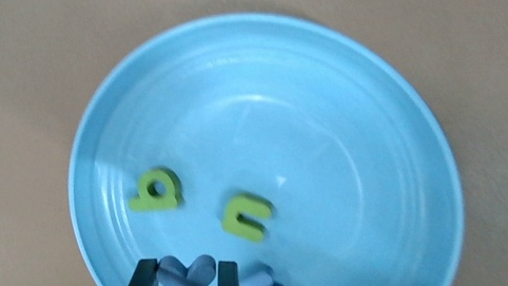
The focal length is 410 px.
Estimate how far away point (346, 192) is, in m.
0.212
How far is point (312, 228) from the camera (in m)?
0.221
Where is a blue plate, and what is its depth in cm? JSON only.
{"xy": [273, 108], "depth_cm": 21.2}
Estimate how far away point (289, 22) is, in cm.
18.0
